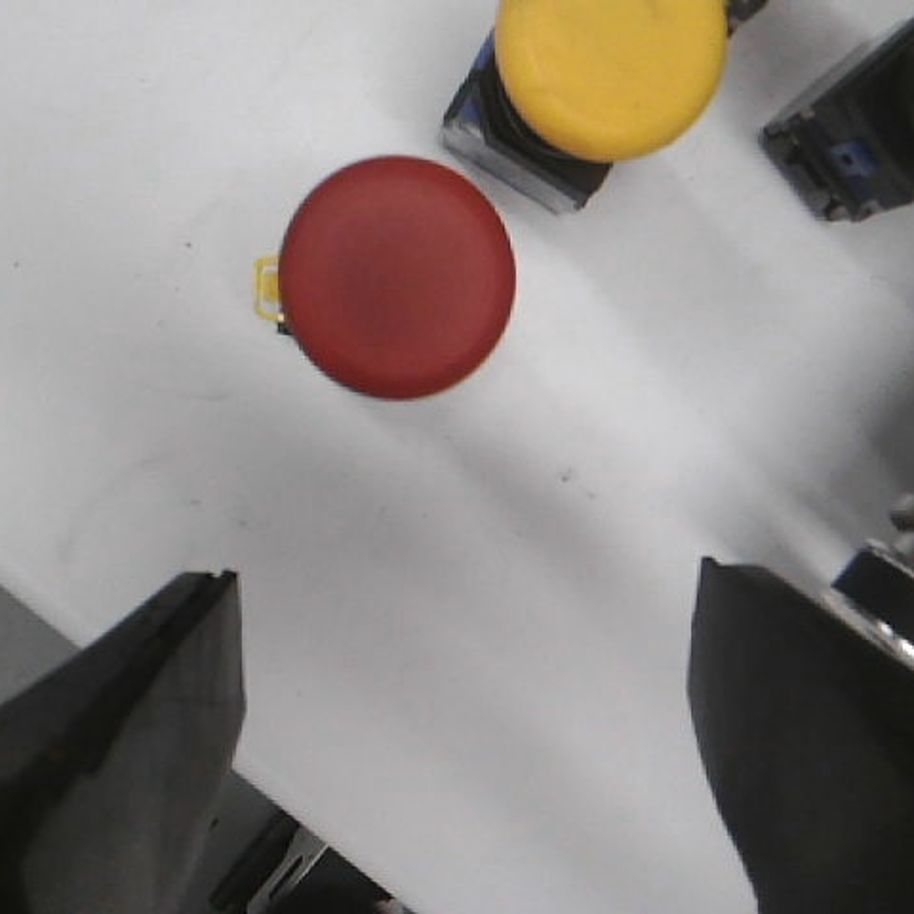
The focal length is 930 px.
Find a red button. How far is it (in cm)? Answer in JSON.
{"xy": [395, 261], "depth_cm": 14.9}
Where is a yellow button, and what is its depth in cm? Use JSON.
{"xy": [610, 77], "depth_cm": 15.1}
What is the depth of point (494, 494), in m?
0.230
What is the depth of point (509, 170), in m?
0.209
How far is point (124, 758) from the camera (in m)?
0.080
